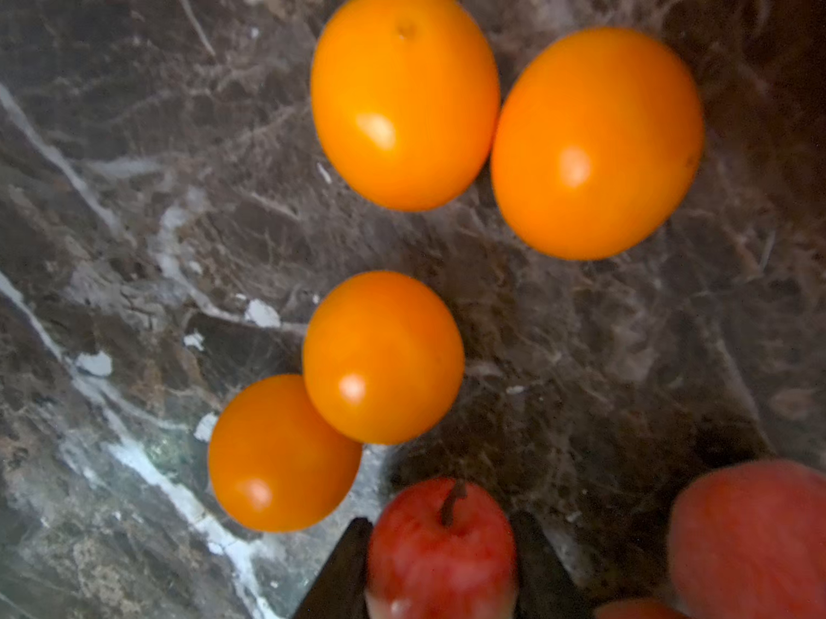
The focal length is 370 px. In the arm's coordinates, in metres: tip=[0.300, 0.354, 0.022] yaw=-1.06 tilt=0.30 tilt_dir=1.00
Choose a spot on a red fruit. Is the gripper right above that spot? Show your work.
Red fruit: at (440, 562)
Where the gripper would land: (443, 536)
Offset right in the image ≈ 0.001 m
Offset up in the image ≈ 0.011 m (as if seen from straight overhead; perspective puts the point's pixel below the landing spot)
Image right, in the arm's axes = (cos(yaw), sin(yaw)) = (cos(-1.06), sin(-1.06)) = (0.489, -0.872)
Image up, in the arm's axes = (-sin(yaw), cos(yaw)) = (0.872, 0.489)
Move = offset right * image right + offset up * image up = 0.001 * (0.489, -0.872) + 0.011 * (0.872, 0.489) = (0.010, 0.005) m
Target = tip + move = (0.300, 0.354) + (0.010, 0.005) = (0.310, 0.359) m
Distance to move = sqrt(0.010^2 + 0.005^2) = 0.011 m
Lined up (within 0.02 m)? 0.011 < 0.02, so yes
